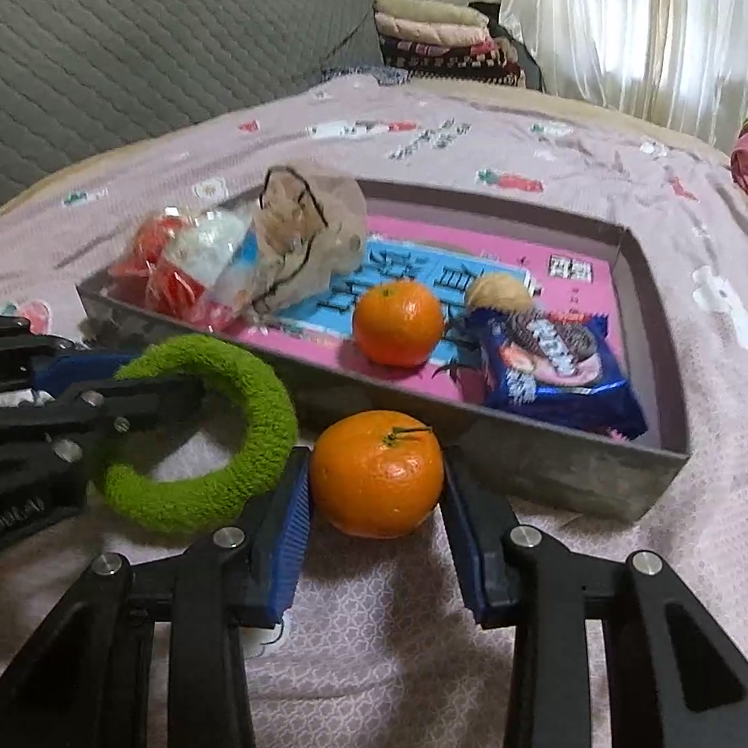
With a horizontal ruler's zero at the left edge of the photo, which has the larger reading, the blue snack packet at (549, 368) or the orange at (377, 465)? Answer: The blue snack packet.
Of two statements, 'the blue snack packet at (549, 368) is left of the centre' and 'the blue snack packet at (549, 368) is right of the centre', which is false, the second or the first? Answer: The first.
